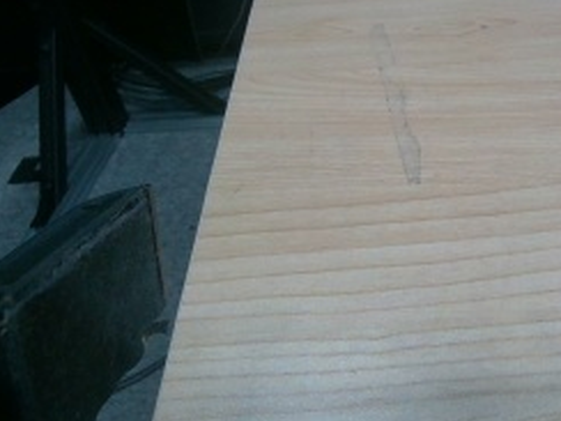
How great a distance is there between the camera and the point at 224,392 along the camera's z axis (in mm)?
139

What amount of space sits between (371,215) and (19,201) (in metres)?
0.847

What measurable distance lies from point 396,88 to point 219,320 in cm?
14.5

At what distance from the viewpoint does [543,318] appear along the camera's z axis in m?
0.140

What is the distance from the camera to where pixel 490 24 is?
27.3cm

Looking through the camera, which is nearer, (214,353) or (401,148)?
(214,353)

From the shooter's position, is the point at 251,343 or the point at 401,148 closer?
the point at 251,343

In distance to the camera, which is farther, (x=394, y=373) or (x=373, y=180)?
(x=373, y=180)

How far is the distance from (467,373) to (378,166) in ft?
0.312

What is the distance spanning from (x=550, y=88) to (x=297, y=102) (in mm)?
124

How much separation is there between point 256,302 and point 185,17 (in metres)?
1.010

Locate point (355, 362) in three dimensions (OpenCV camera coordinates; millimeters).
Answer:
(21, 42, 140)

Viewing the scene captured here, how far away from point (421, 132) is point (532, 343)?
108 mm

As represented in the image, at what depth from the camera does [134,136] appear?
1.016 m

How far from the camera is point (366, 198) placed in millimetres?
189

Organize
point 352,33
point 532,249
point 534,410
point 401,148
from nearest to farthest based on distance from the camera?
point 534,410 < point 532,249 < point 401,148 < point 352,33

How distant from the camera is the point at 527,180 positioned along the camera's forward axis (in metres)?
0.184

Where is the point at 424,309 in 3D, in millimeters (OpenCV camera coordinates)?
(44, 30, 148)

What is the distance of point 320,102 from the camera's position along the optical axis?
240 mm

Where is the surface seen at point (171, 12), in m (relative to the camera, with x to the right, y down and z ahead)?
(-0.220, -0.405, 1.048)

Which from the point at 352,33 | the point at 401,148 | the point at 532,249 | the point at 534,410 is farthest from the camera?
the point at 352,33

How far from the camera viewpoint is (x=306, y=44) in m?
0.280

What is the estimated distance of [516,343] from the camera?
0.135 metres
